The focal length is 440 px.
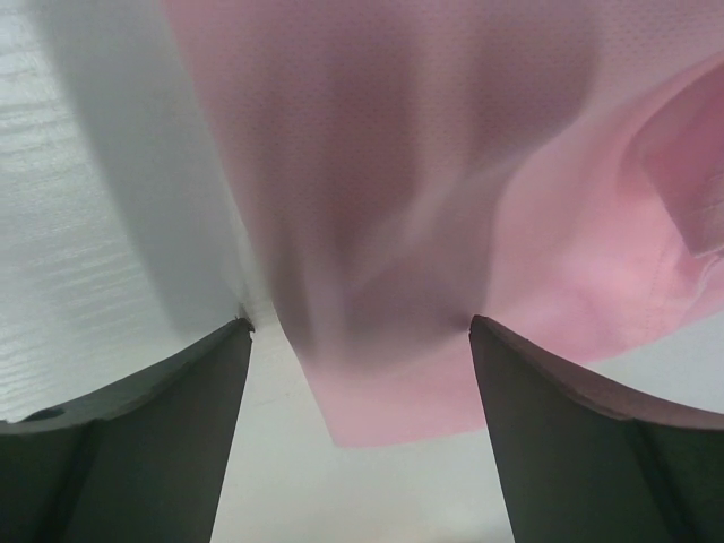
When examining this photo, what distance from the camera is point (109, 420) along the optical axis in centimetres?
7.0

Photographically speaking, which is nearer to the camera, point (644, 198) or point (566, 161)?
point (566, 161)

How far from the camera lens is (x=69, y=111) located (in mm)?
91

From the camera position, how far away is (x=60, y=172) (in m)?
0.098

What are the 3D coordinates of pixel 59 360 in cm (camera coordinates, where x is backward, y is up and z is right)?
(-13.2, -2.5, -9.2)

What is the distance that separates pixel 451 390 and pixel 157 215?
152 millimetres

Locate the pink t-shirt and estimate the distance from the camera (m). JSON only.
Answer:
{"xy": [453, 215], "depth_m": 0.139}

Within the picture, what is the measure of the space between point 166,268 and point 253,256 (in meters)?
0.024

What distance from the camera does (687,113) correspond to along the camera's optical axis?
0.451 feet

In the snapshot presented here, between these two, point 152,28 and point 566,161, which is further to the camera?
point 566,161

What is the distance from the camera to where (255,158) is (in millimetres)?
109

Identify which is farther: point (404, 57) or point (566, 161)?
point (566, 161)

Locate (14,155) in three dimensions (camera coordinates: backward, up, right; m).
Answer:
(-0.093, 0.026, -0.075)

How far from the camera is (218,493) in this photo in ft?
0.387

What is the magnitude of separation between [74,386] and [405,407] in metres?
0.135

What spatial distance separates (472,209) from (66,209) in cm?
11.1

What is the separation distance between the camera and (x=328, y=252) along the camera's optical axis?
0.134 metres

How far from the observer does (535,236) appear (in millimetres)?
157
